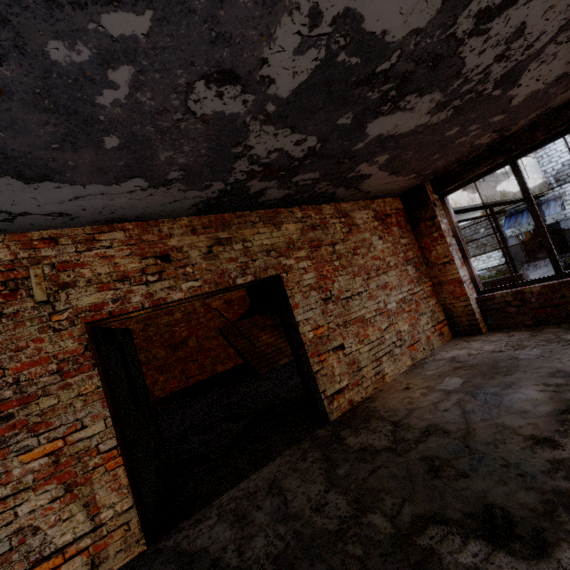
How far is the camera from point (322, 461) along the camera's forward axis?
309 cm

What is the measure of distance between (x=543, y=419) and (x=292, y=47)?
363 cm

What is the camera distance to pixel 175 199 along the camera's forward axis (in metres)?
3.09

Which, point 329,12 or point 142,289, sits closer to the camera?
point 329,12

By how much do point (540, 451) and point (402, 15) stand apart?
3.29 metres

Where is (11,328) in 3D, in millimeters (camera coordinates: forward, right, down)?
(2549, -2449, 386)

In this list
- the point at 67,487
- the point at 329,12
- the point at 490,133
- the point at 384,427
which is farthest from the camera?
the point at 490,133

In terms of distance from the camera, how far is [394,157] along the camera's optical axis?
3979 millimetres

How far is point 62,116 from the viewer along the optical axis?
1.69 meters

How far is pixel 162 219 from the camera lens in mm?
3475

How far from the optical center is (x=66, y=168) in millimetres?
2121

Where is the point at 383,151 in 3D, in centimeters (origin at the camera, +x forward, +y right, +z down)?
(368, 127, -172)

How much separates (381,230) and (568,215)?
68.2 ft

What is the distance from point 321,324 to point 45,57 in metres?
3.80

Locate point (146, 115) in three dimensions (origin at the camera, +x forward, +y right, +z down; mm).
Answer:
(1889, -918, -1124)

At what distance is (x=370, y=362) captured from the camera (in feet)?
15.2

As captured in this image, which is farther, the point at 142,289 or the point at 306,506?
the point at 142,289

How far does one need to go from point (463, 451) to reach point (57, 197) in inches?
163

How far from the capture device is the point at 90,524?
251 centimetres

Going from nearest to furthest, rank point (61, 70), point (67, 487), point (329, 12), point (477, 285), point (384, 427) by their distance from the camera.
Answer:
point (61, 70) → point (329, 12) → point (67, 487) → point (384, 427) → point (477, 285)

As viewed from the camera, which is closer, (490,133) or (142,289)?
(142,289)

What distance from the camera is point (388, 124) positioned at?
3041 millimetres

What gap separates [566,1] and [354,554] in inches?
168
